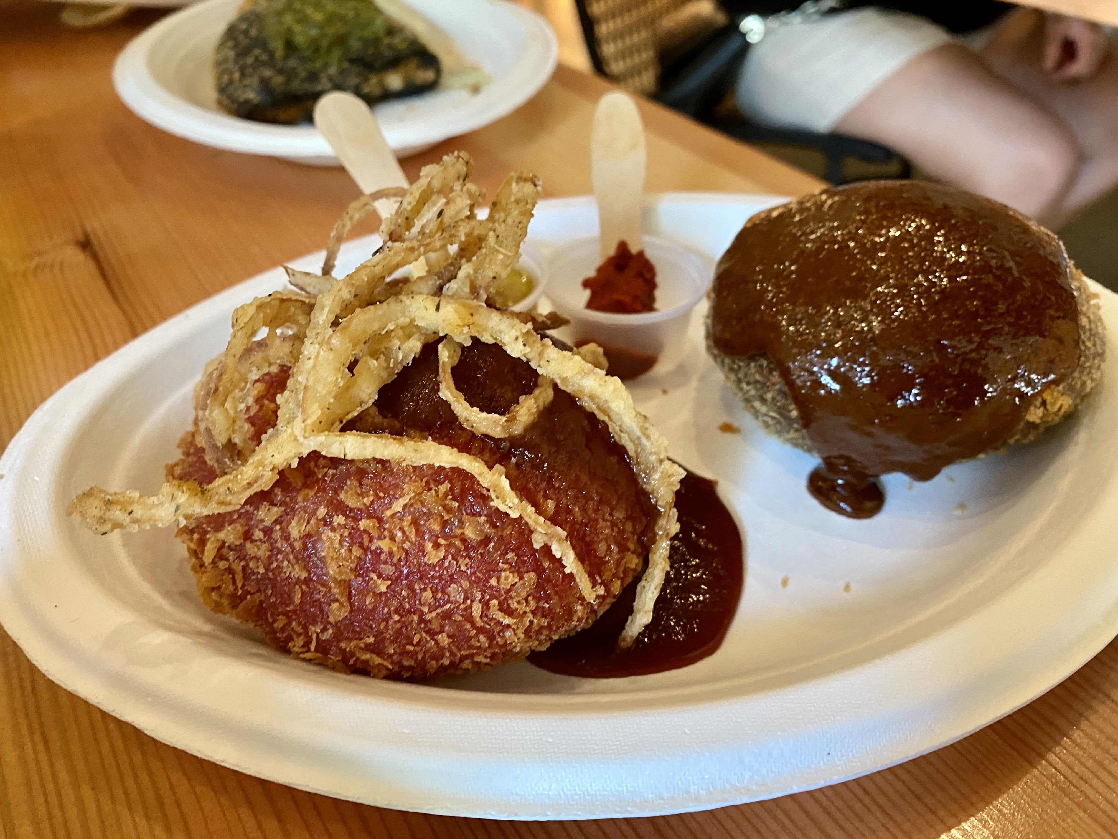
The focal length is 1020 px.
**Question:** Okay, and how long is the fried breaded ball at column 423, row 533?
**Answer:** 9.3 centimetres.

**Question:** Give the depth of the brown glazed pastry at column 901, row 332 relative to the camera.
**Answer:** 22.5 centimetres.

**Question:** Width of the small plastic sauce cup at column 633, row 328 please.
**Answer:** 4.3 centimetres.

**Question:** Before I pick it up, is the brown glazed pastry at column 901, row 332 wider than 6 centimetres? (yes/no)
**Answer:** Yes.

